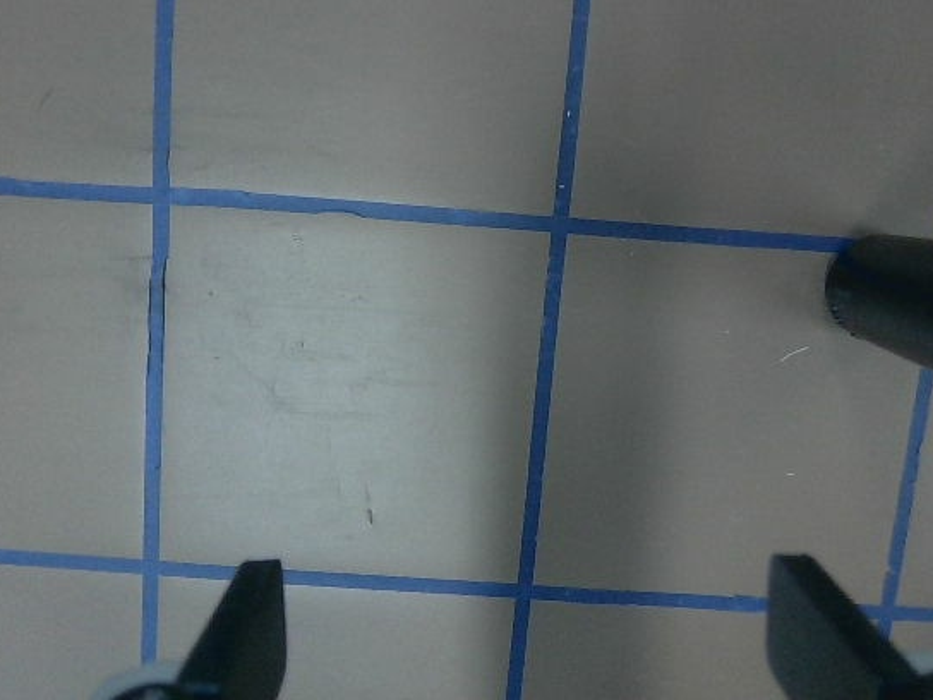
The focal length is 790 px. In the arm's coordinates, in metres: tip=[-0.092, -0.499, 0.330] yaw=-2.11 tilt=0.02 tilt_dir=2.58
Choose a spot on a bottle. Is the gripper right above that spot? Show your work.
Bottle: pixel (918, 314)
Spot straight below the gripper: (479, 315)
Gap right in the image ≈ 0.210 m
Gap up in the image ≈ 0.015 m
Image right, in the arm's axes = (cos(yaw), sin(yaw)) = (cos(-2.11), sin(-2.11)) = (-0.513, -0.858)
Image up, in the arm's axes = (-sin(yaw), cos(yaw)) = (0.858, -0.513)
Move = gap right · image right + gap up · image up = 0.210 · (-0.513, -0.858) + 0.015 · (0.858, -0.513) = (-0.095, -0.188) m
Target = tip + move = (-0.092, -0.499) + (-0.095, -0.188) = (-0.187, -0.687) m
Distance to move = √((-0.095)² + (-0.188)²) = 0.211 m
Lined up (within 0.02 m)? 0.211 ≥ 0.02, so no
